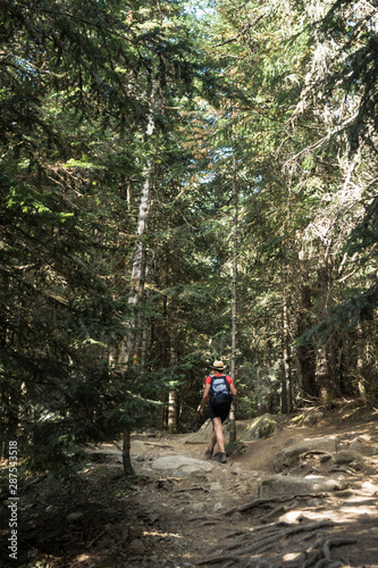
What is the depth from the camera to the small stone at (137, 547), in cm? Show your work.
Edges: (128, 546), (144, 546)
Actual size across the view ≈ 21.8 cm
Apparent size = 144 - 128 = 16 px
Focal length ≈ 360 px
Depth = focal length * actual size / apparent size = 360 * 21.8 / 16 = 490.5 cm
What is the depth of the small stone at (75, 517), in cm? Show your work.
Edges: (66, 519), (83, 514)
Actual size across the view ≈ 27.0 cm
Apparent size = sqrt((83 - 66)^2 + (519 - 514)^2) = 18 px
Depth = focal length * actual size / apparent size = 360 * 27.0 / 18 = 540.0 cm
